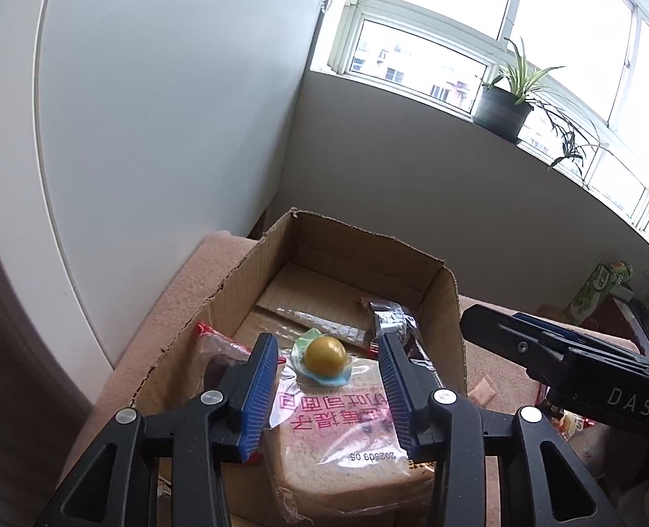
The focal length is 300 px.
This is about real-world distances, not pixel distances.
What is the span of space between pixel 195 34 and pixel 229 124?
0.474ft

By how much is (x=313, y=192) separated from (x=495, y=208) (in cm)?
48.4

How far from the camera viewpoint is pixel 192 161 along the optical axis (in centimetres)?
24.8

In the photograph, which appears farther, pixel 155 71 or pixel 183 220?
pixel 183 220

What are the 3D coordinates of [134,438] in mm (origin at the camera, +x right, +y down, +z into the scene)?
(-49, 45, 55)

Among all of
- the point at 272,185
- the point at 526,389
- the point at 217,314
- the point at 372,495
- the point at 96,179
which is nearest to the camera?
the point at 372,495

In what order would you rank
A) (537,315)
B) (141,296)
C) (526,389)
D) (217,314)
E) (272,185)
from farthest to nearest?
(537,315) → (272,185) → (526,389) → (141,296) → (217,314)

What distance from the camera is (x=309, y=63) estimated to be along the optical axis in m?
0.55

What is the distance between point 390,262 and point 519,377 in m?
0.19

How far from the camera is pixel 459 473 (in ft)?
0.15

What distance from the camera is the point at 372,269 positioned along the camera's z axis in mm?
294

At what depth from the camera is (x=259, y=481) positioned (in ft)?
0.47

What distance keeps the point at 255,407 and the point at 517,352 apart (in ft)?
0.34

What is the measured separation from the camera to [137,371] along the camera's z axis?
18.0cm

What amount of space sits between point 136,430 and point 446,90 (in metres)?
1.54

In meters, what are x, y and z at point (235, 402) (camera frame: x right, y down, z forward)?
(-0.025, 0.039, 0.075)

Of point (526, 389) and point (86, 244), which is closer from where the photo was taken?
point (86, 244)

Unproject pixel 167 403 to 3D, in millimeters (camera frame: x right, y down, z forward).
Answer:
(-87, 77, 135)

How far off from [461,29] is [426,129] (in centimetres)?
91.3

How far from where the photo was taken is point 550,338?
0.09 meters

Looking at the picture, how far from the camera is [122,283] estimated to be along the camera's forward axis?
18.3 cm

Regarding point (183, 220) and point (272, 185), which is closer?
point (183, 220)

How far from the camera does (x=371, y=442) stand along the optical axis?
12.3 centimetres
